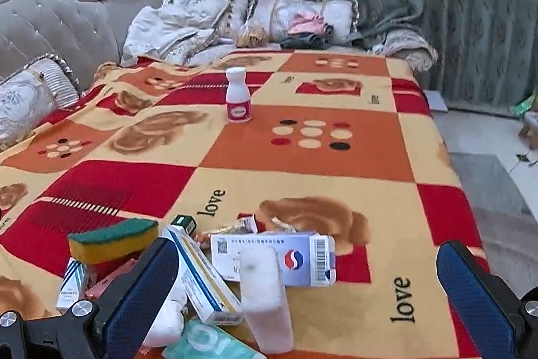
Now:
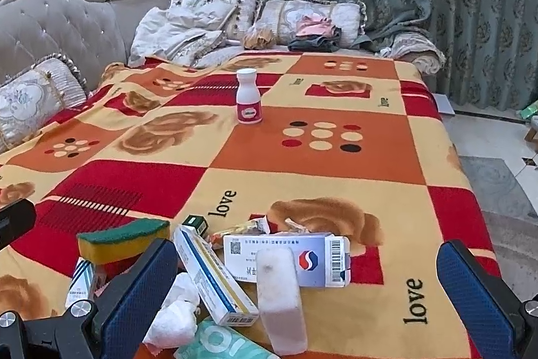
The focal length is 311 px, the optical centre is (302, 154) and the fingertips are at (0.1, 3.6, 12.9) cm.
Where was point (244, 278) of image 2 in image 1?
[231, 278]
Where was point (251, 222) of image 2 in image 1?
[239, 221]
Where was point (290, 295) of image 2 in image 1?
[273, 294]
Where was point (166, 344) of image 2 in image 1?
[154, 343]
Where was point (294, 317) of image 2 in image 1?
[279, 316]
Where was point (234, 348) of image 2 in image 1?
[220, 346]
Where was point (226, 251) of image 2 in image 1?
[214, 251]
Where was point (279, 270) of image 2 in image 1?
[262, 270]
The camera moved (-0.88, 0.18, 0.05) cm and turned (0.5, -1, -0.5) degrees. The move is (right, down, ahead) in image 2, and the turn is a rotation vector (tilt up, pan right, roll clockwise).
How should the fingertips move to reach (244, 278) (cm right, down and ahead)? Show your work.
Match in image 1: (231, 278)
Lens distortion: too large to triangulate
Depth by eye ≈ 27.0 cm
Right of the camera ≈ -5.4 cm
Down from the camera ≈ 11.6 cm
Offset = (right, down, depth) − fingertips = (-5.4, 11.6, 27.0) − (0.1, 3.6, 12.9) = (-5.5, 8.0, 14.1) cm
Between the fingers? no
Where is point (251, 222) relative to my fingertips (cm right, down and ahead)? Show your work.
Match in image 1: (239, 221)
Lens distortion: small
Without the rotation = (239, 221) rotated by (-0.5, 1, 0.5) degrees = (244, 223)
Parallax in x = 244 − 251 = -7 px, too small to triangulate
Depth by eye ≈ 34.3 cm
Right of the camera = (x − centre x) × depth / focal length = (251 − 302) × 34.3 / 311 = -5.6 cm
Down from the camera = (y − centre y) × depth / focal length = (222 − 154) × 34.3 / 311 = 7.5 cm
Offset = (right, down, depth) − fingertips = (-5.6, 7.5, 34.3) − (0.1, 3.6, 12.9) = (-5.7, 3.9, 21.4) cm
Between the fingers? no
